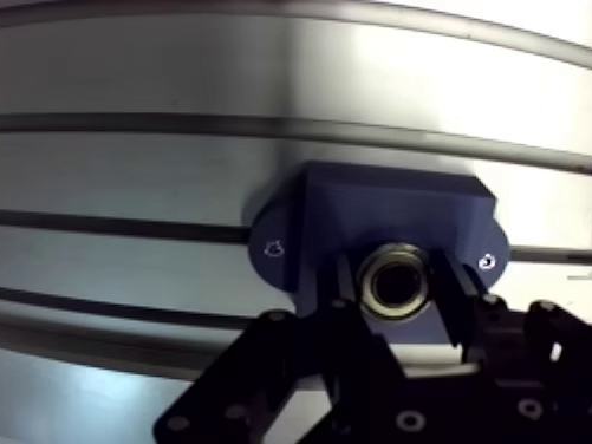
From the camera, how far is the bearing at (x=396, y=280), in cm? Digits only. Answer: 17.6
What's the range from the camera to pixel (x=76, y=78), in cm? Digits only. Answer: 17.0
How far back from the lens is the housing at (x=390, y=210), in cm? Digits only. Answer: 17.0
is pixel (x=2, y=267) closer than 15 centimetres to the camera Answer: no
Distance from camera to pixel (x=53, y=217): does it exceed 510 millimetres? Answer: no
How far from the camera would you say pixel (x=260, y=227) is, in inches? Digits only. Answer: 7.4
